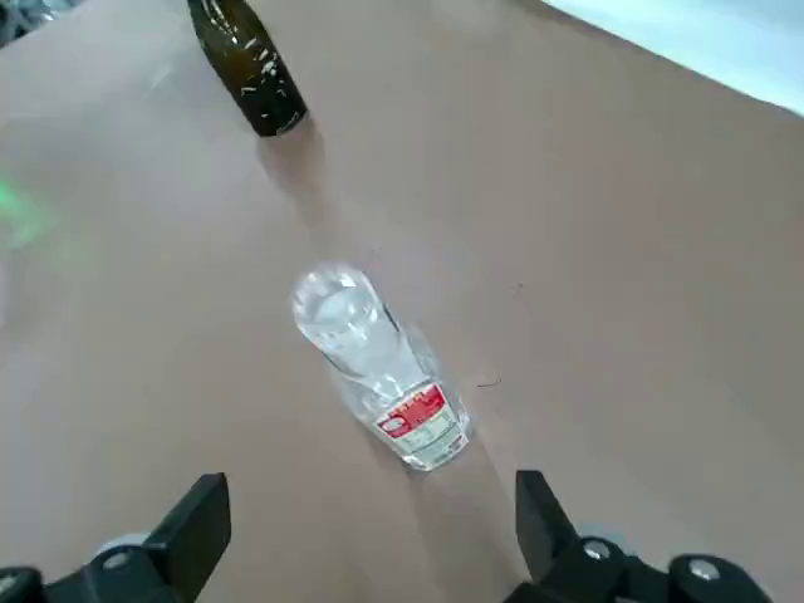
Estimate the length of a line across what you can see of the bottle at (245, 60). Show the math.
Real span ~ 8.0 cm
Endpoints: (219, 76), (273, 45)
Apparent span = sqrt((273 - 219)**2 + (76 - 45)**2) = 62 px
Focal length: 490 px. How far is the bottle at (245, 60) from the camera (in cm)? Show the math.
Depth = focal length * real span / apparent span = 490 * 8.0 / 62 = 63.2 cm
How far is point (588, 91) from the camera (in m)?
0.552
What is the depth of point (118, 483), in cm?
44.7
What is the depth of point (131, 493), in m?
0.437
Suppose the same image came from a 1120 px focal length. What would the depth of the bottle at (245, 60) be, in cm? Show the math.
Depth = focal length * real span / apparent span = 1120 * 8.0 / 62 = 144.5 cm
